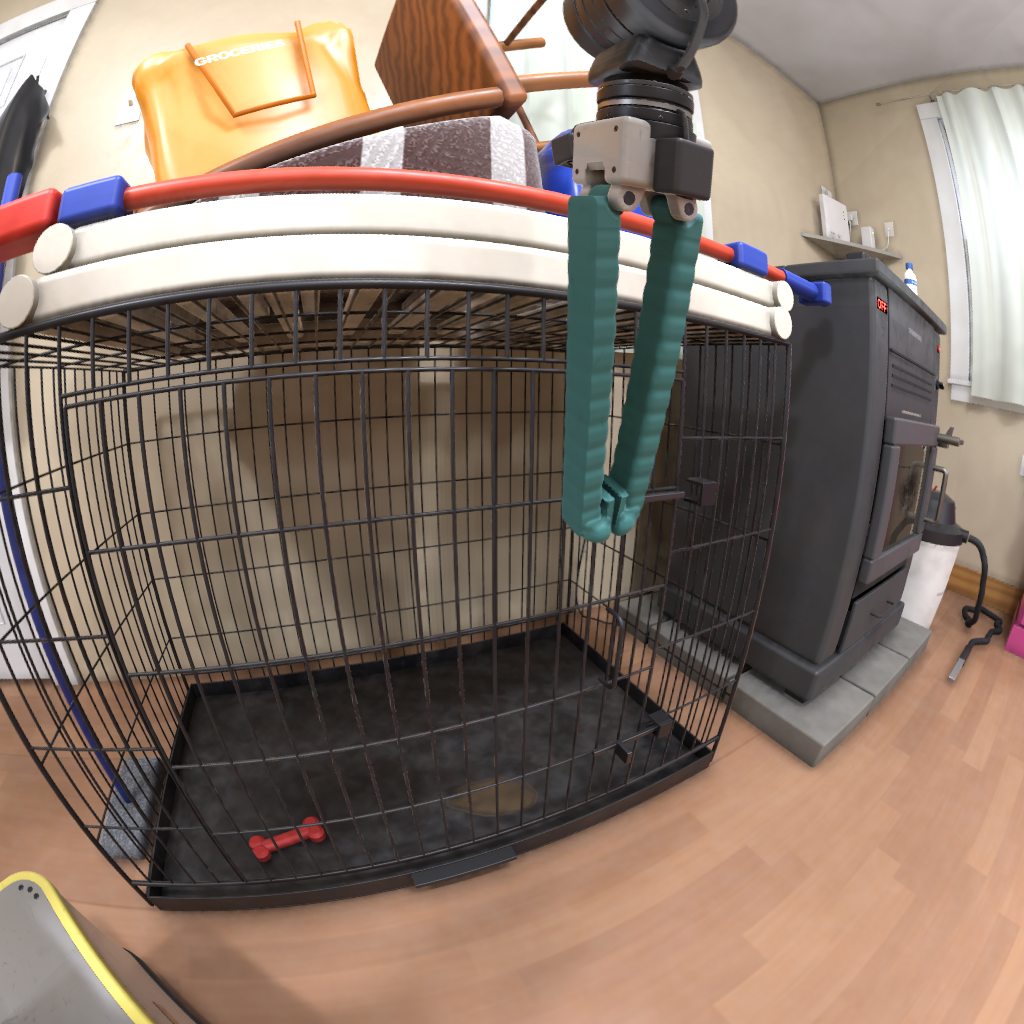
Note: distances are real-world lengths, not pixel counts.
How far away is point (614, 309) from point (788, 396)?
460 mm

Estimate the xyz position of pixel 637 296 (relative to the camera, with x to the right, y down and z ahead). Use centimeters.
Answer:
(13.3, -22.9, 43.5)

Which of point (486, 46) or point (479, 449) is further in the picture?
point (479, 449)

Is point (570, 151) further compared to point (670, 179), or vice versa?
point (570, 151)

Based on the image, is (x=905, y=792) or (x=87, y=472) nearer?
(x=905, y=792)

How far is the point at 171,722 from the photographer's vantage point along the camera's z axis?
2.558 feet

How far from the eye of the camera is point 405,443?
107.0 cm

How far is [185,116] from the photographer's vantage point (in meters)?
0.335

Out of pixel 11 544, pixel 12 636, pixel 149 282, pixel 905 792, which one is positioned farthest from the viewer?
pixel 12 636

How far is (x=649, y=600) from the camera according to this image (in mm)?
1340

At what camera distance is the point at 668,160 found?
0.640 ft

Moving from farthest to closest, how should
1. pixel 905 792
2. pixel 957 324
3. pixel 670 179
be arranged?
1. pixel 957 324
2. pixel 905 792
3. pixel 670 179

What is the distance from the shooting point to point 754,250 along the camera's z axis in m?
0.502

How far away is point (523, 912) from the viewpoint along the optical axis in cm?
48.5

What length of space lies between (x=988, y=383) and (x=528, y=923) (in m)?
2.299

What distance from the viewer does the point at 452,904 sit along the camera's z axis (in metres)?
0.495

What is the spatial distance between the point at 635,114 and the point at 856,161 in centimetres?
256.1

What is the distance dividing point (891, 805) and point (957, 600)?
1.388m

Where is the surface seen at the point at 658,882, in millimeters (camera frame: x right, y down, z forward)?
(228, 577, 519)

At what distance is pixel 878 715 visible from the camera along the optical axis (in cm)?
79.3

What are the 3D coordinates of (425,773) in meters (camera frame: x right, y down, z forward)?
(-0.164, 0.496, 0.757)

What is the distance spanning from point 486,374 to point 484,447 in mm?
187

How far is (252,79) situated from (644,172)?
642mm
